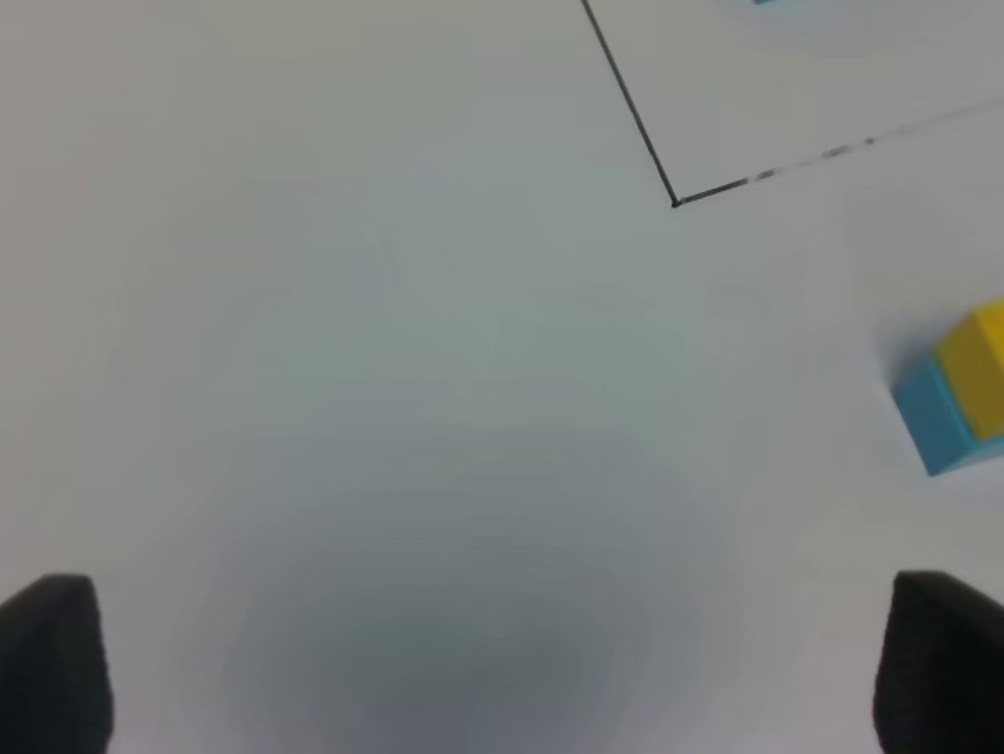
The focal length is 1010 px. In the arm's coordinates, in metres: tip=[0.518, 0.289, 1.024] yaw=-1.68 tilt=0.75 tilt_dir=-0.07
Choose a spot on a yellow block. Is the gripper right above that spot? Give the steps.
Yellow block: at (973, 351)
Where the gripper would land: (517, 686)
Error right in the picture ~ 0.169 m
Error up in the picture ~ 0.112 m
Picture right, in the arm's axes = (cos(yaw), sin(yaw)) = (cos(-1.68), sin(-1.68)) = (-0.109, -0.994)
Picture up, in the arm's axes = (-sin(yaw), cos(yaw)) = (0.994, -0.109)
Move = error right * picture right + error up * picture up = 0.169 * (-0.109, -0.994) + 0.112 * (0.994, -0.109) = (0.093, -0.180) m
New position = tip + move = (0.518, 0.289) + (0.093, -0.180) = (0.611, 0.109) m
Distance to move = sqrt(0.093**2 + (-0.180)**2) = 0.203 m
Lined up (within 0.02 m)? 0.203 >= 0.02, so no
